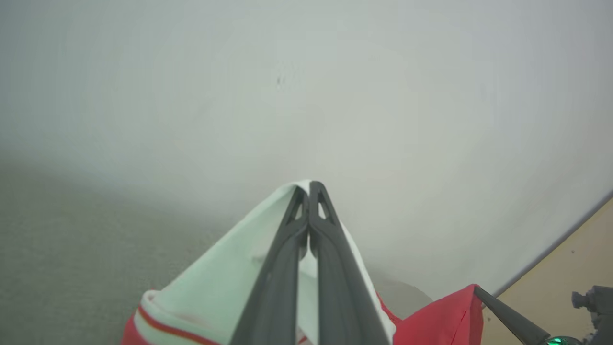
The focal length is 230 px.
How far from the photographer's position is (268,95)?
428 millimetres

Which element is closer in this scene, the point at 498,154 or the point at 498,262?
the point at 498,154

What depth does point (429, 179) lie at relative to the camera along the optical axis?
633mm

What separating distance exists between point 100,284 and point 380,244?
0.64 m

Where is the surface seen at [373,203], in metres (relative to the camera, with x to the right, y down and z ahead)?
(0.176, 0.055, 0.615)

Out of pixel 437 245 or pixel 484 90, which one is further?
pixel 437 245

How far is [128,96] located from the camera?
365 mm

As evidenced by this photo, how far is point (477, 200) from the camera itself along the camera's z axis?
0.73m

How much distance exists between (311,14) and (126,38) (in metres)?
0.29

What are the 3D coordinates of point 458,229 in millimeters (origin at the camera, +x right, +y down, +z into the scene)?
(509, 158, 772)

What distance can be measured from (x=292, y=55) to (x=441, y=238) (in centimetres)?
72.1

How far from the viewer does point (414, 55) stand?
467mm

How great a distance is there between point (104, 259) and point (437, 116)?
0.66 m

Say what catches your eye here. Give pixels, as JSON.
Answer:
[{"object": "white sleeve", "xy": [230, 282]}]

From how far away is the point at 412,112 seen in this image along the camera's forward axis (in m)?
0.53

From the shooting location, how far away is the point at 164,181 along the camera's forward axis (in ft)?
1.45

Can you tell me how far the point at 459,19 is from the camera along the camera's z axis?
0.46m

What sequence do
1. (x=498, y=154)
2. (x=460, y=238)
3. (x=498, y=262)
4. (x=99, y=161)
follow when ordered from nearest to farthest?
(x=99, y=161) → (x=498, y=154) → (x=460, y=238) → (x=498, y=262)
